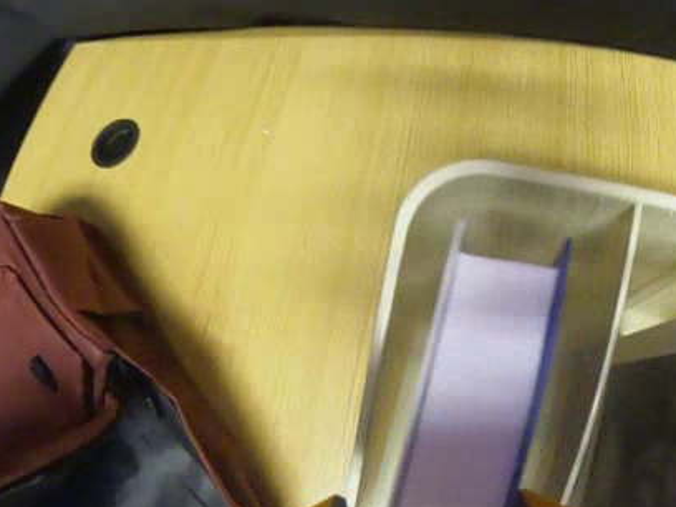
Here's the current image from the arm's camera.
Looking at pixel (149, 282) and the cream bookshelf at pixel (507, 184), the one further back is pixel (149, 282).
Looking at pixel (30, 255) and pixel (577, 58), the one further back is pixel (577, 58).
In camera coordinates, pixel (118, 284) has a depth of 39 cm.
The scene depth at pixel (166, 224) is 42 cm.
The camera is separated from pixel (658, 123) by 36 cm.
From where the picture was taken, pixel (675, 95) is about 36 cm away.
